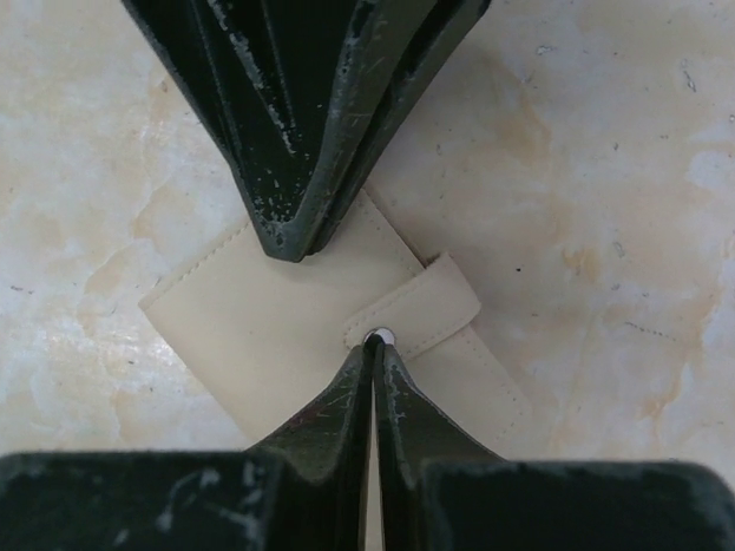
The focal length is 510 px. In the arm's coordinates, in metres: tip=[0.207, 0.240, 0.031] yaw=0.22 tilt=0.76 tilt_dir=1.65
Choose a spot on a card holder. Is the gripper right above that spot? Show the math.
Card holder: at (243, 332)
Going straight down, the gripper lands at: (367, 340)
Offset right in the picture ≈ -0.038 m
Offset up in the picture ≈ 0.008 m
Picture right, in the arm's axes = (cos(yaw), sin(yaw)) = (cos(0.22), sin(0.22)) = (0.976, 0.218)
Picture up, in the arm's axes = (-sin(yaw), cos(yaw)) = (-0.218, 0.976)
Move = offset right * picture right + offset up * picture up = -0.038 * (0.976, 0.218) + 0.008 * (-0.218, 0.976) = (-0.039, 0.000) m
Target = tip + move = (0.207, 0.240) + (-0.039, 0.000) = (0.168, 0.240) m
Length of the move = sqrt((-0.039)^2 + 0.000^2) = 0.039 m
Lined up (within 0.02 m)? 0.039 >= 0.02, so no
